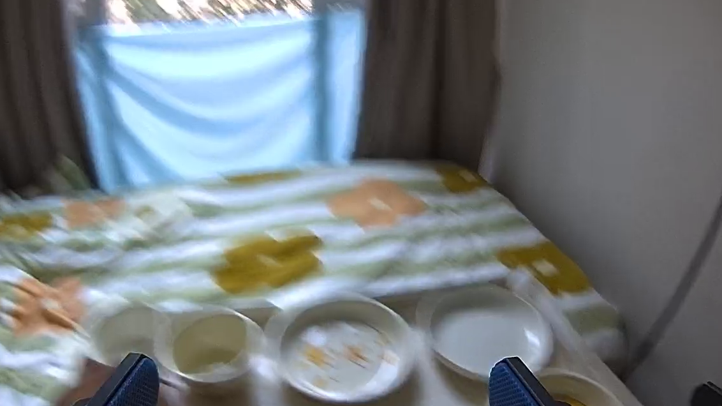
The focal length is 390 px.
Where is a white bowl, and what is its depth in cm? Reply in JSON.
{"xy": [341, 350], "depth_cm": 47.8}
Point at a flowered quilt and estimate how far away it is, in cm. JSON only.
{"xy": [203, 234], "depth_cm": 104.3}
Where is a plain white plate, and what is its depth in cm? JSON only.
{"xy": [476, 327], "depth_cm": 50.7}
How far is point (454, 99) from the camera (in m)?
1.39
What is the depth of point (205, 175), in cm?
156.1
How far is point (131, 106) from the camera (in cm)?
135.6
